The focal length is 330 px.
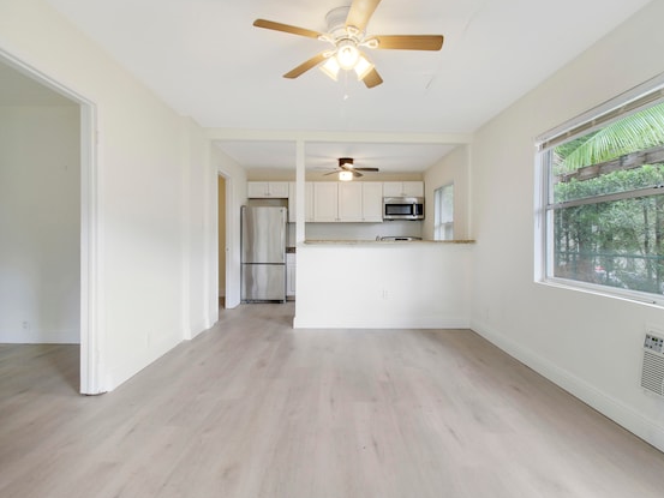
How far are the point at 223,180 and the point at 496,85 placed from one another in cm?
407

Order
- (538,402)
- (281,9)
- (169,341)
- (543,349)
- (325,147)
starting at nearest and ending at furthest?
1. (281,9)
2. (538,402)
3. (543,349)
4. (169,341)
5. (325,147)

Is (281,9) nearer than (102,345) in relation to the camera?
Yes

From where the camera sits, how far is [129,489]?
4.45 ft

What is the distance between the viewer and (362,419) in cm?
191

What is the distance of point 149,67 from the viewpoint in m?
2.40

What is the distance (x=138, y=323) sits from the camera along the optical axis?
2604mm

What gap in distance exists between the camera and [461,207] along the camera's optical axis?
421 centimetres

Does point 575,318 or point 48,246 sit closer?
point 575,318

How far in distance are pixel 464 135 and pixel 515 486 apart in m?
3.50

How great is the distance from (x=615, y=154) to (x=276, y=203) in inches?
190

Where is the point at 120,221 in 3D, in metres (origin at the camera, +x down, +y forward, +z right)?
(-0.20, 2.38, -1.57)

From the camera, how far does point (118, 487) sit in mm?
1360

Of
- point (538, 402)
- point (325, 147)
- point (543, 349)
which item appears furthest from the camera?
point (325, 147)

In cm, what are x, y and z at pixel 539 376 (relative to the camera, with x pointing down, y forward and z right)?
(98, 254, 160)

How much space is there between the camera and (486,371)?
2628mm

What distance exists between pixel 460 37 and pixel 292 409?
2552 mm

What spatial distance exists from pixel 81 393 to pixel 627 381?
11.1ft

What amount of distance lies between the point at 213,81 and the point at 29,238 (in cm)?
245

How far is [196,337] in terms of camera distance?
3484mm

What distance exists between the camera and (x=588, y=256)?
2310mm

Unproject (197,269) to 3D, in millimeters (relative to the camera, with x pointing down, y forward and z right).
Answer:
(231, 3665, -1531)

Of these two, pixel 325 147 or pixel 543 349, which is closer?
pixel 543 349
